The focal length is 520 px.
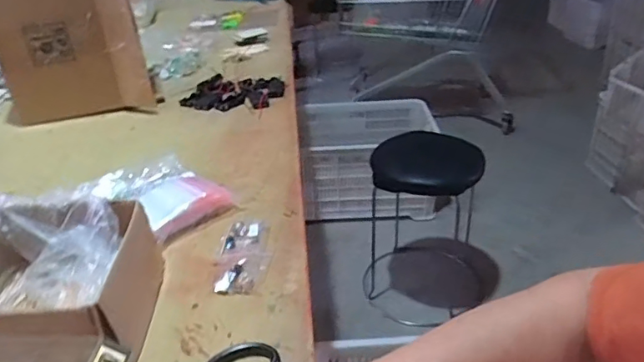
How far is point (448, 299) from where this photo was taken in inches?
64.49

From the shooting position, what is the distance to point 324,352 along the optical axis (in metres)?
1.038

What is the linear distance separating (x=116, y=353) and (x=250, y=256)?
0.211 metres

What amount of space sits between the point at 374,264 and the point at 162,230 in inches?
44.56

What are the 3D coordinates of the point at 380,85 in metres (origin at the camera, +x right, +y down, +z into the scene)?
(0.319, -0.517, 2.814)

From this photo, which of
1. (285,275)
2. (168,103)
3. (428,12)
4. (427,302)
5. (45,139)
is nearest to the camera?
(285,275)

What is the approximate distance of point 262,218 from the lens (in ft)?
2.239

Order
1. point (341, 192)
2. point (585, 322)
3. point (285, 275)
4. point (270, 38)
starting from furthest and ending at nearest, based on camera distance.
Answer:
point (341, 192) → point (270, 38) → point (285, 275) → point (585, 322)

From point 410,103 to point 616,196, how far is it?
953mm

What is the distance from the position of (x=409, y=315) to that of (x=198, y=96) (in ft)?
2.962

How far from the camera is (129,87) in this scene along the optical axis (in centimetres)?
101.1

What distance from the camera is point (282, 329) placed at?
50.6cm

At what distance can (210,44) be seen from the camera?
1413mm

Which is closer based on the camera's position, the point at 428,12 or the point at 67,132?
the point at 67,132

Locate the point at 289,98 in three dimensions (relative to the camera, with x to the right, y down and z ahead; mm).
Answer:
(-67, -168, 1061)

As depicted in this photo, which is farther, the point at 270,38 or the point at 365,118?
the point at 365,118

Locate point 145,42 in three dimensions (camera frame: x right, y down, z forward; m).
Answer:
(-0.457, -0.358, 1.345)

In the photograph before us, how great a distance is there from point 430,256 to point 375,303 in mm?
290

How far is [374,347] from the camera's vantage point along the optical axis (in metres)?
1.031

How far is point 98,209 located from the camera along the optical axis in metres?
0.570

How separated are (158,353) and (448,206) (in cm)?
159.4

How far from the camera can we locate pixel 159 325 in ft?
1.709

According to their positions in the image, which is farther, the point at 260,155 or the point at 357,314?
the point at 357,314
